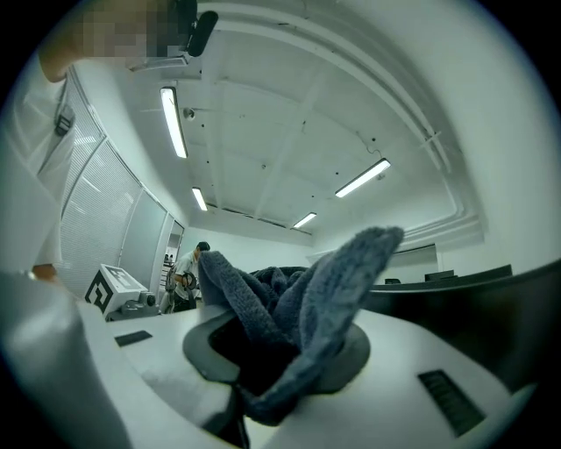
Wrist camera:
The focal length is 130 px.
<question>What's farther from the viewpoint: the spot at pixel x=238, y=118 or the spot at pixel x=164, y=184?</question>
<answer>It would be the spot at pixel x=164, y=184.</answer>
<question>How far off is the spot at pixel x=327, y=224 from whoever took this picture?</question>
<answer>It's 17.1 ft away.</answer>
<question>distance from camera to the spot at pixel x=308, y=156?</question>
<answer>About 8.1 ft from the camera.</answer>
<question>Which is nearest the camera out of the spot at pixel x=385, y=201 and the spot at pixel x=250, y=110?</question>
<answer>The spot at pixel x=250, y=110 is closest.</answer>
